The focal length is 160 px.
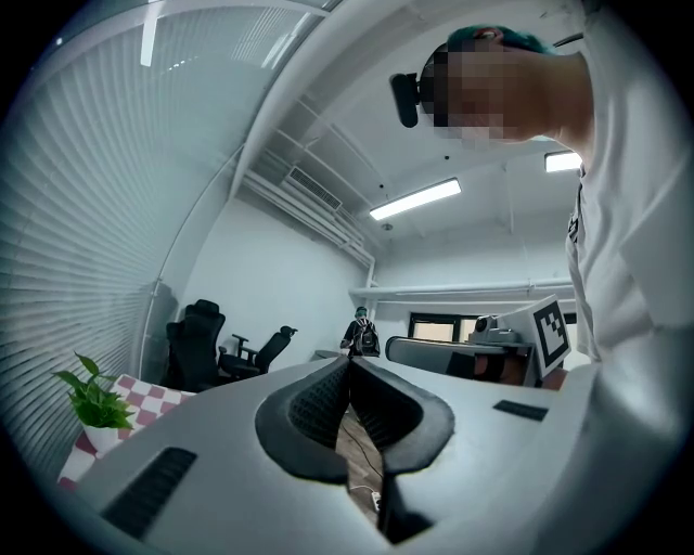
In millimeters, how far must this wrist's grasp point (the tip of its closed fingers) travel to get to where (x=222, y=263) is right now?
2595

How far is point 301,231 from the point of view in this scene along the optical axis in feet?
9.80

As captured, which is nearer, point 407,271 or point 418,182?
point 418,182

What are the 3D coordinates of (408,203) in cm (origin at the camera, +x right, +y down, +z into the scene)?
(76.7, -98.1, 197.3)

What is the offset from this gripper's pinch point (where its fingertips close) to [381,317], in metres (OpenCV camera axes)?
(0.697, 0.842, 3.484)

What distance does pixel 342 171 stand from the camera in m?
2.40

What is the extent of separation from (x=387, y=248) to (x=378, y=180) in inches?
70.30

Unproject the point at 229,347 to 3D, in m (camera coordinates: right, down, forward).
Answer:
(-1.746, 1.015, 1.944)

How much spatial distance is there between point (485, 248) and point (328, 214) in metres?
2.90

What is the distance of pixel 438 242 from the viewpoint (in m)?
3.11

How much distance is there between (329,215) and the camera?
2706 mm

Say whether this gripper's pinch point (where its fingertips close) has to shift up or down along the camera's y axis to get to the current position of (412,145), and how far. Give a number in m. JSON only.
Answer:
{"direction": "up", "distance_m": 1.861}

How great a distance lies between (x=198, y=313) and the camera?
163.2 centimetres

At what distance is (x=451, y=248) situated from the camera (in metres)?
2.89

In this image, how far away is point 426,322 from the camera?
10.037ft

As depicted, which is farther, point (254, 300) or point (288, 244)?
point (288, 244)

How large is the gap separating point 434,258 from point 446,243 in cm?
40.6

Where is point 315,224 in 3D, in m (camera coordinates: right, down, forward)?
(-0.613, -0.927, 2.756)

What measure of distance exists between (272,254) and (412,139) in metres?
2.70

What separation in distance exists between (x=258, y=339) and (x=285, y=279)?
3.582 feet

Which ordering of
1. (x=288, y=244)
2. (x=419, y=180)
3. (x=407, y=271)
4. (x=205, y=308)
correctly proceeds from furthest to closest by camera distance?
1. (x=407, y=271)
2. (x=288, y=244)
3. (x=419, y=180)
4. (x=205, y=308)

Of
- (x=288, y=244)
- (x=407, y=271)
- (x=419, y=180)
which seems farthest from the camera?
(x=407, y=271)

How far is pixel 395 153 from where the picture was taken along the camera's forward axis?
1.96 m

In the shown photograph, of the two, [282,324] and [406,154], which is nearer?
[406,154]

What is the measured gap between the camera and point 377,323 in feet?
11.72

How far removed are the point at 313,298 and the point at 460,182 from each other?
3221 millimetres

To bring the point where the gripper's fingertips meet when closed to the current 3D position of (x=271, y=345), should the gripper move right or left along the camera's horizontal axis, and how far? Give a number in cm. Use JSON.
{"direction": "left", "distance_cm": 111.5}
